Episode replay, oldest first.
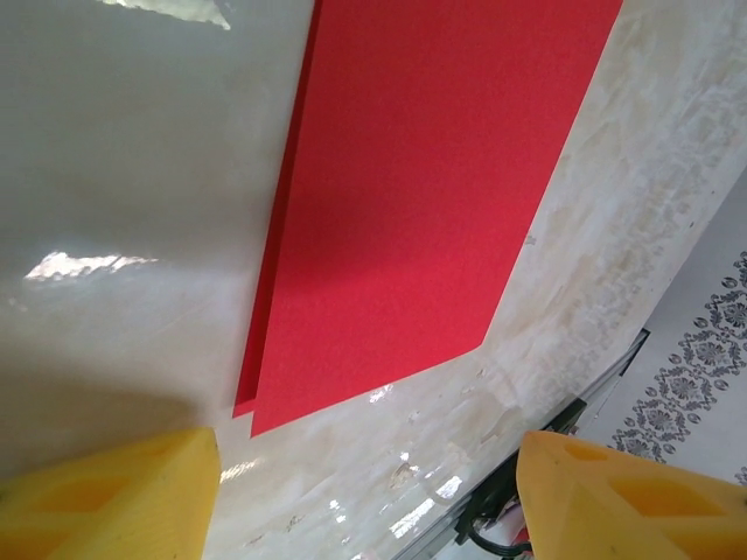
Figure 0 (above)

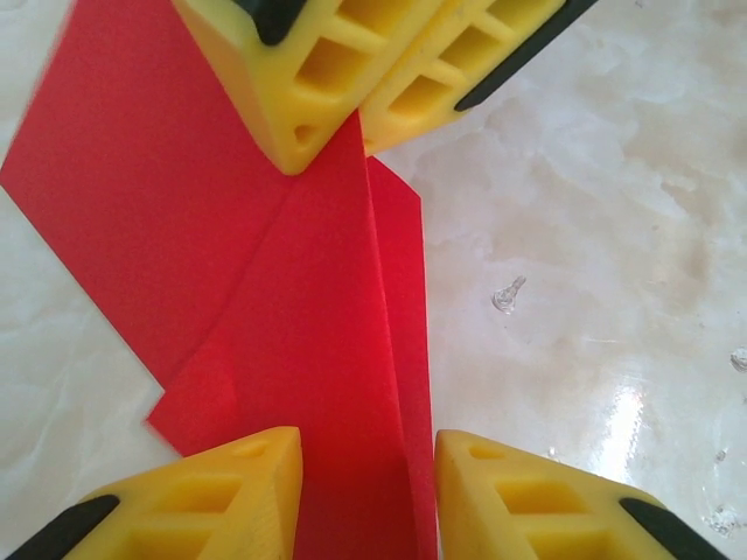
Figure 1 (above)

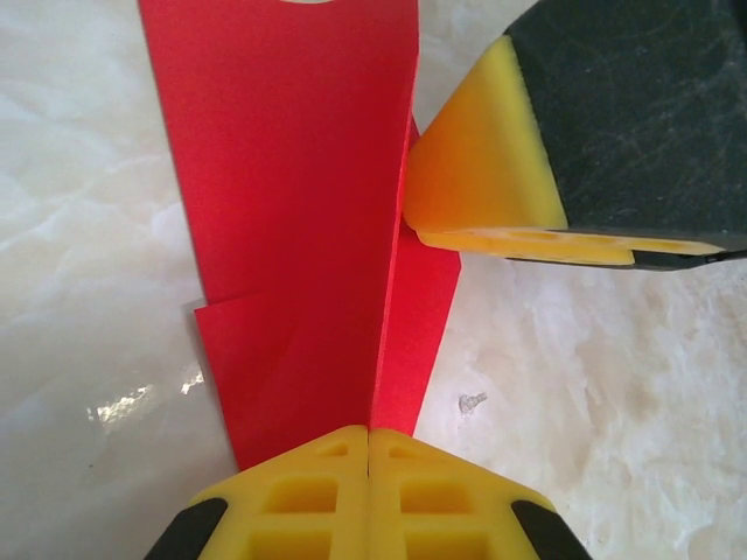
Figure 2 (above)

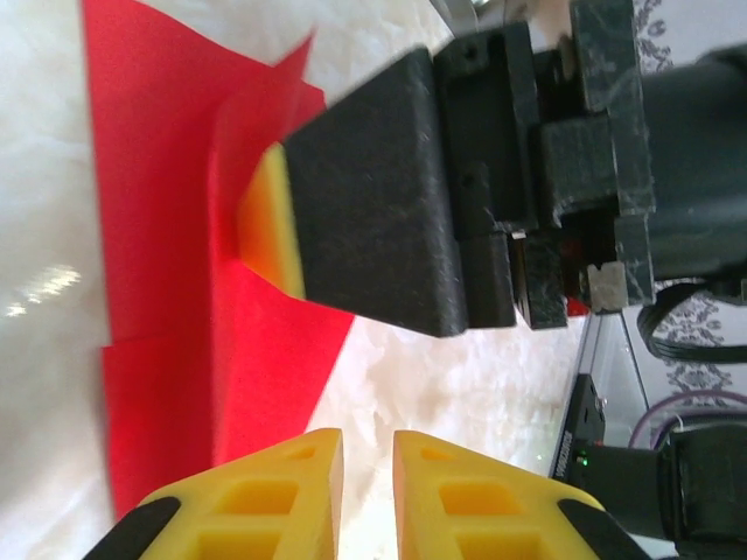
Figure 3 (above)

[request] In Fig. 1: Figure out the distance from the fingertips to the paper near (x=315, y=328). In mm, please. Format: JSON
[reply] {"value_mm": 29}
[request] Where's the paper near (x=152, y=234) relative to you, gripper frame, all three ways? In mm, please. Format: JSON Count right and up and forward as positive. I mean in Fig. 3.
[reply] {"right_mm": -62, "up_mm": 28, "forward_mm": 53}
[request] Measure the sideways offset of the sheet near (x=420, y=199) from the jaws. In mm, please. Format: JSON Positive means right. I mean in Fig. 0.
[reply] {"right_mm": 12}
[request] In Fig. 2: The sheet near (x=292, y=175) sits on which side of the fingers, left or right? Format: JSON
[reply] {"value": "left"}
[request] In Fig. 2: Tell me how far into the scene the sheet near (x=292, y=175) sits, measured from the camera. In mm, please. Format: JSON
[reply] {"value_mm": 134}
